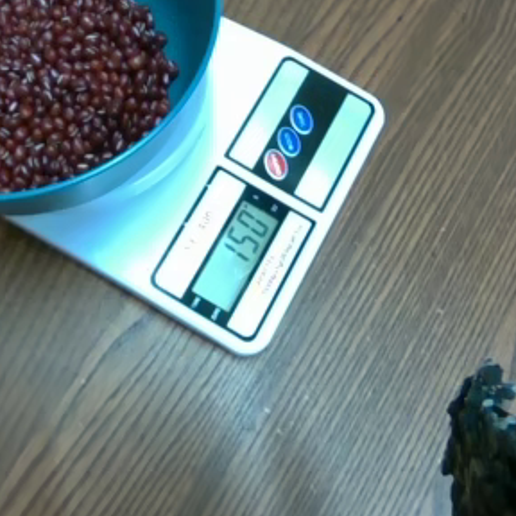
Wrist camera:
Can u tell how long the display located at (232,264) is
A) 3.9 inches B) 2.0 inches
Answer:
B)
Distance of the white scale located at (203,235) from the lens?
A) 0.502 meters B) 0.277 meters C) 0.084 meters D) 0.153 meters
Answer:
B)
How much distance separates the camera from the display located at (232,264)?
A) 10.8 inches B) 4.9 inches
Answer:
A)
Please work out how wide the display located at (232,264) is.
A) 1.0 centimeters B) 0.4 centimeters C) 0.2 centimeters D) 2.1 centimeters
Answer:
D)
